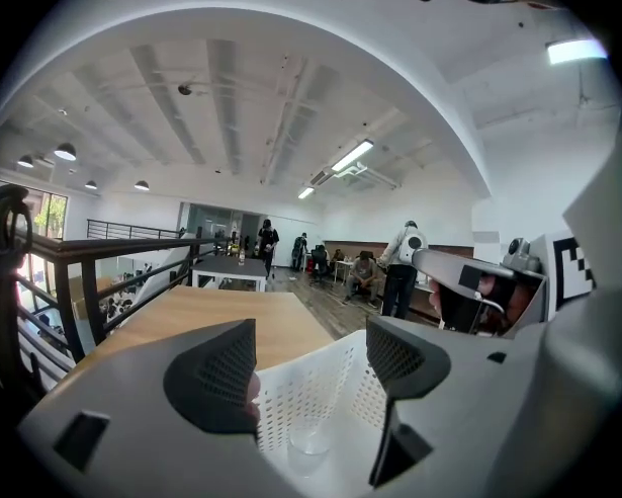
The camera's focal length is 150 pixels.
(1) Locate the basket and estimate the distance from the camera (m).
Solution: (323, 380), 0.2 m
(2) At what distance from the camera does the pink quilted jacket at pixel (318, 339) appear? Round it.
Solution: Not in frame.
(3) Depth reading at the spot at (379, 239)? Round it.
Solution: 3.8 m.
